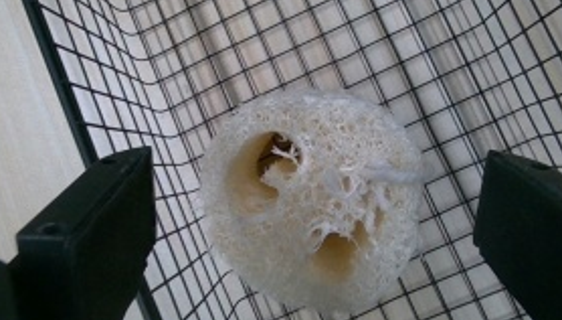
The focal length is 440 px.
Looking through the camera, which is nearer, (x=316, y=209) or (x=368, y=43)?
(x=316, y=209)

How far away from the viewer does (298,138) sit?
11.4 cm

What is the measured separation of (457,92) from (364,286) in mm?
112

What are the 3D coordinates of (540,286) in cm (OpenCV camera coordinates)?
(4.6, 2.2, 8.0)

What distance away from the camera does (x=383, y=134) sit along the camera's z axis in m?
0.109

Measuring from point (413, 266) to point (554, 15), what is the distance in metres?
0.123

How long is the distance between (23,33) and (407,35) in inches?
7.23

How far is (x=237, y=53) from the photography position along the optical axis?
0.198 m

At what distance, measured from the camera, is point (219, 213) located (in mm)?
122

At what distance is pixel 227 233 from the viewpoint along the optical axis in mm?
123

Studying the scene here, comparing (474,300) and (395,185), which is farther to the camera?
(474,300)

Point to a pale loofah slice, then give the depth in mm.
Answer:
(310,201), 117 mm

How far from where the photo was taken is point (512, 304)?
188mm

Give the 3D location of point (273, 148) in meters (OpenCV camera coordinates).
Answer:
(-0.002, -0.003, 0.120)

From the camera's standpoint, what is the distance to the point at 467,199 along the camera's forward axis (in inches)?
7.49

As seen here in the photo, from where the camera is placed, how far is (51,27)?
0.209 metres

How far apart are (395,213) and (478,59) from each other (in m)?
0.113
